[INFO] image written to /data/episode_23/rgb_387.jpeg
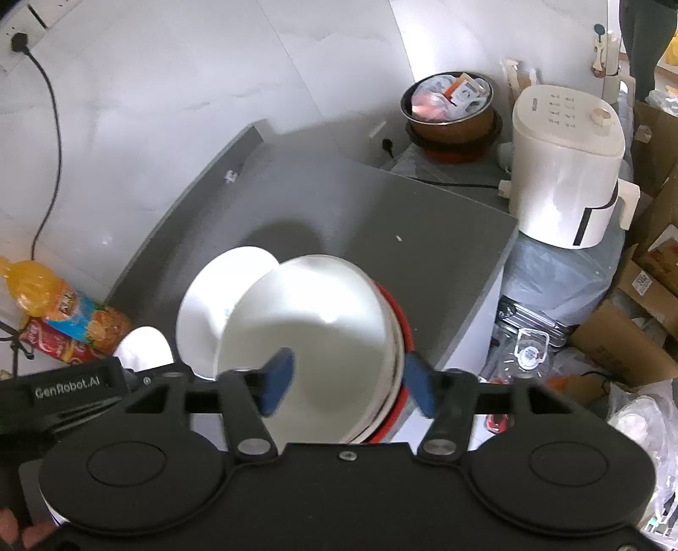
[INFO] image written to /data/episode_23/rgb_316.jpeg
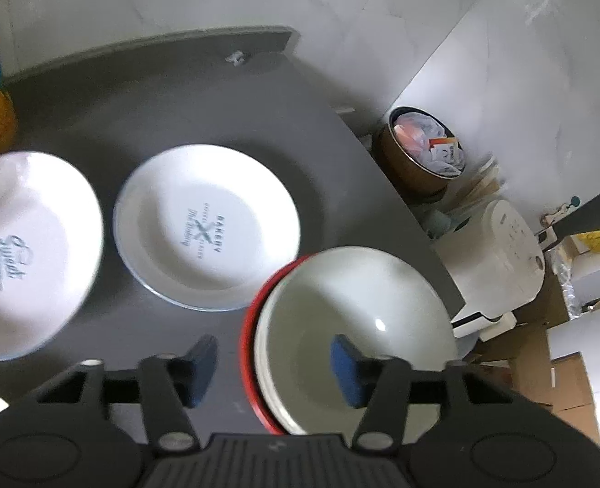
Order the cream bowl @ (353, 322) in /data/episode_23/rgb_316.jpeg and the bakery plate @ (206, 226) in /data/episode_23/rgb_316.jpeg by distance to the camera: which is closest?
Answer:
cream bowl
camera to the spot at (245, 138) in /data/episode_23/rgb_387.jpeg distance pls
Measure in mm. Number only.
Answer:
546
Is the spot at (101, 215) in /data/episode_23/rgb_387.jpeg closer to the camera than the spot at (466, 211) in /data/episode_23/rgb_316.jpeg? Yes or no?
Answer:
yes
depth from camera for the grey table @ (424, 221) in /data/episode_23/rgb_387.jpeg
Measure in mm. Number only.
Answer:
356
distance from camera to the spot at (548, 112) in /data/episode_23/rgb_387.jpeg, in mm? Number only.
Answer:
370
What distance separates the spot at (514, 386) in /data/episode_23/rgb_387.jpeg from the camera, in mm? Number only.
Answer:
80
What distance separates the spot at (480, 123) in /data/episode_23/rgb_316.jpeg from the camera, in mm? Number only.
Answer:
808
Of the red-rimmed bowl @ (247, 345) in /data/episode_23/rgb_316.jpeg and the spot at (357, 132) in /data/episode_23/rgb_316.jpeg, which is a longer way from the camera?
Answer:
spot at (357, 132) in /data/episode_23/rgb_316.jpeg
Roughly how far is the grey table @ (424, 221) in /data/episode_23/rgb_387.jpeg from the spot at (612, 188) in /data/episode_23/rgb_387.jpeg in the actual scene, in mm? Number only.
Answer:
346
